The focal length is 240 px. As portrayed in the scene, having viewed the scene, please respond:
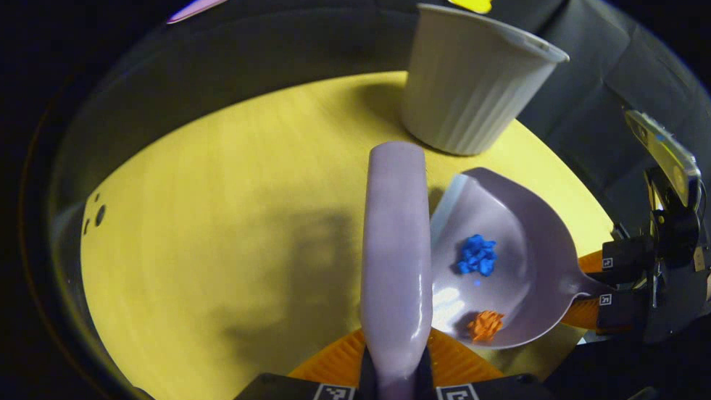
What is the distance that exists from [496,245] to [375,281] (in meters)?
0.210

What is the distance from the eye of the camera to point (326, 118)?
383mm

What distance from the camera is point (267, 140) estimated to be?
34.9 cm

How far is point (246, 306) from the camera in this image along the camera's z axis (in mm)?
207

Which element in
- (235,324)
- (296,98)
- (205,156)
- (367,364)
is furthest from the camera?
(296,98)

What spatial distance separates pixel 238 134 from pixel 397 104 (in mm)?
304

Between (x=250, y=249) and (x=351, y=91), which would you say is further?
(x=351, y=91)

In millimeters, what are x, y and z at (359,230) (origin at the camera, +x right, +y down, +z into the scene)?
(5, 40, 263)

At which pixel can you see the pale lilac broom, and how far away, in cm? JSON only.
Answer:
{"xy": [395, 248], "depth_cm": 11.4}

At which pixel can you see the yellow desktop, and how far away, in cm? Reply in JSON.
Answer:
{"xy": [224, 248], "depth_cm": 24.4}

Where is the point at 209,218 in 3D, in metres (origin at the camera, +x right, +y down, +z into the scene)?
(-0.198, 0.021, 0.267)

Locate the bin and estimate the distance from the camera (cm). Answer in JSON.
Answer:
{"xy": [470, 81], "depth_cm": 21.4}

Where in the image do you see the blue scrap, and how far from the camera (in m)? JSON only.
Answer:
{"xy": [477, 253], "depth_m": 0.224}

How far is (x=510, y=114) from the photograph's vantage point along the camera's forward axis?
249 millimetres

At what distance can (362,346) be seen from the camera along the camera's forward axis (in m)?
0.106

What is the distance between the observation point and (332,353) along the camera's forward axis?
0.098 m

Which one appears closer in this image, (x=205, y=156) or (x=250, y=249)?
(x=250, y=249)

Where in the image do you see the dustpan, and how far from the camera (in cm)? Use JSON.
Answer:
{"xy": [514, 262], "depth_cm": 22.6}

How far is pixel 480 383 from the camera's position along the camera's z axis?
0.053 meters

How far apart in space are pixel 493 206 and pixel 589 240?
9.58 inches

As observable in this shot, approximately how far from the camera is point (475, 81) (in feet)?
0.690

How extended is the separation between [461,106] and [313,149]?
0.710 ft
